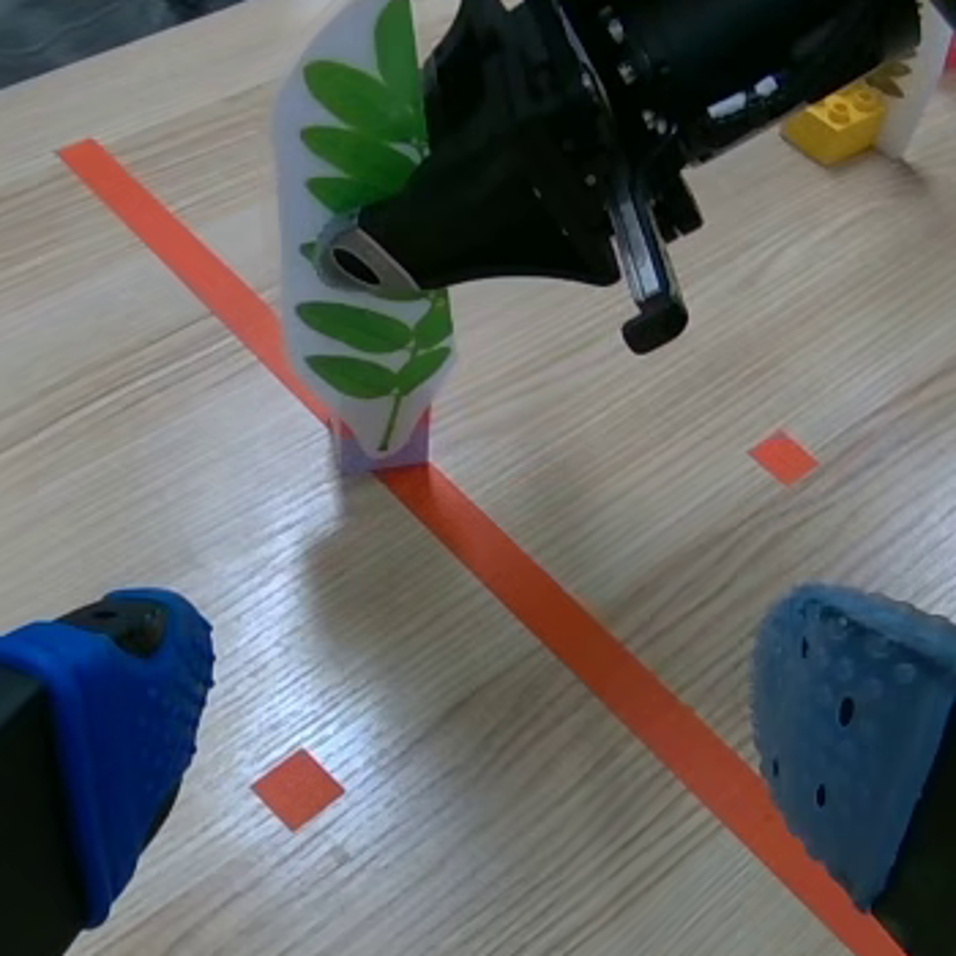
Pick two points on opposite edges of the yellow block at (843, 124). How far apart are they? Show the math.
Real size ≈ 4.2 cm
Edge pixels: (799, 147), (884, 104)
Apparent size = √((884 - 799)² + (147 - 104)²) = 95 px
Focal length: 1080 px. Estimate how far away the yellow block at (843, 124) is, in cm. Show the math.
Depth = focal length × real size / apparent size = 1080 × 4.2 / 95 = 47.7 cm
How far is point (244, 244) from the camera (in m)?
0.462
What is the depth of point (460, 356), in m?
0.426
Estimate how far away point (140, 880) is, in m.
0.302
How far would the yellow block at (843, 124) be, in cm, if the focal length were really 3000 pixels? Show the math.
Depth = focal length × real size / apparent size = 3000 × 4.2 / 95 = 132.6 cm
